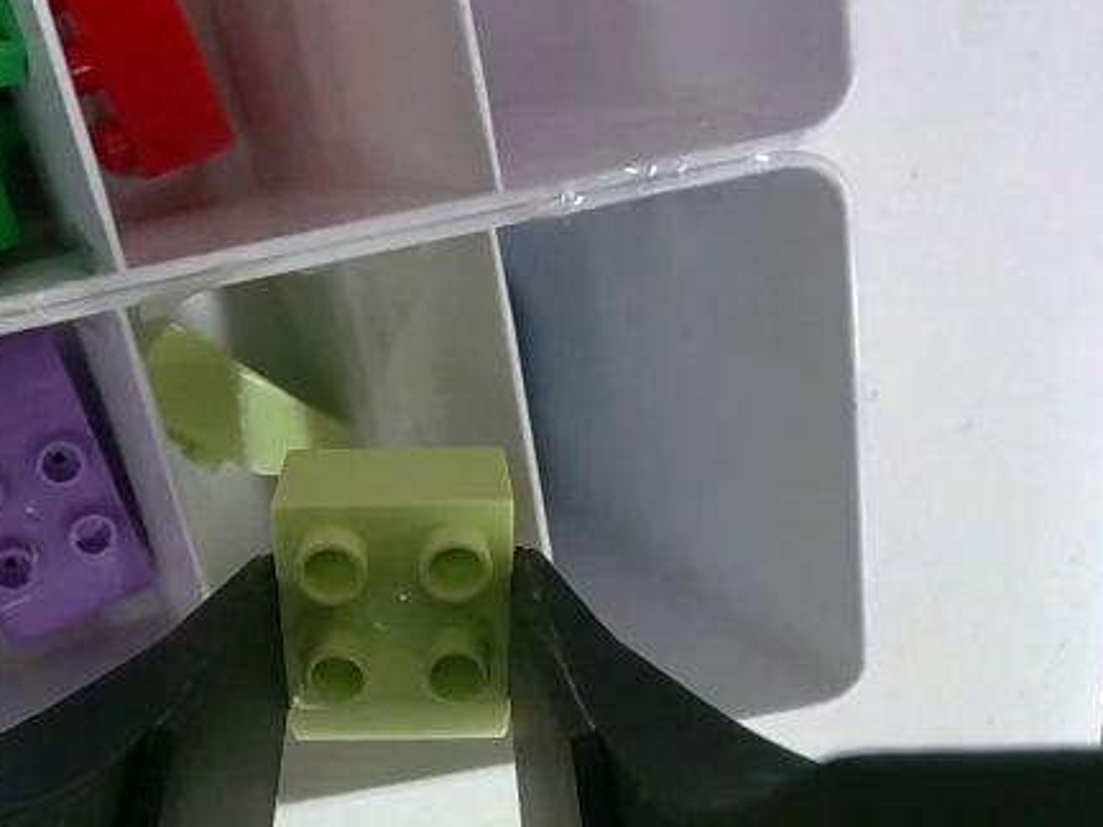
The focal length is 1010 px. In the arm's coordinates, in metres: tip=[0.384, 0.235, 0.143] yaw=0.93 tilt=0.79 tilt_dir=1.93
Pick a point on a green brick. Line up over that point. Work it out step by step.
Green brick: pixel (389, 534)
Where the gripper would land: (401, 576)
Offset right in the image ≈ -0.008 m
Offset up in the image ≈ 0.011 m
Image right, in the arm's axes = (cos(yaw), sin(yaw)) = (cos(0.93), sin(0.93)) = (0.598, 0.802)
Image up, in the arm's axes = (-sin(yaw), cos(yaw)) = (-0.802, 0.598)
Move = offset right · image right + offset up · image up = -0.008 · (0.598, 0.802) + 0.011 · (-0.802, 0.598) = (-0.014, 0.000) m
Goal = tip + move = (0.384, 0.235) + (-0.014, 0.000) = (0.370, 0.235) m
Distance to move = √((-0.014)² + 0.000²) = 0.014 m
Lined up before the move (within 0.02 m)? 0.014 < 0.02, so yes
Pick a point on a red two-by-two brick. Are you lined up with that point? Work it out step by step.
Red two-by-two brick: pixel (134, 49)
Where the gripper would land: (401, 576)
Offset right in the image ≈ -0.016 m
Offset up in the image ≈ 0.083 m
Image right, in the arm's axes = (cos(yaw), sin(yaw)) = (cos(0.93), sin(0.93)) = (0.598, 0.802)
Image up, in the arm's axes = (-sin(yaw), cos(yaw)) = (-0.802, 0.598)
Move = offset right · image right + offset up · image up = -0.016 · (0.598, 0.802) + 0.083 · (-0.802, 0.598) = (-0.076, 0.037) m
Goal = tip + move = (0.384, 0.235) + (-0.076, 0.037) = (0.308, 0.272) m
Distance to move = √((-0.076)² + 0.037²) = 0.085 m
Lined up (within 0.02 m)? 0.085 ≥ 0.02, so no
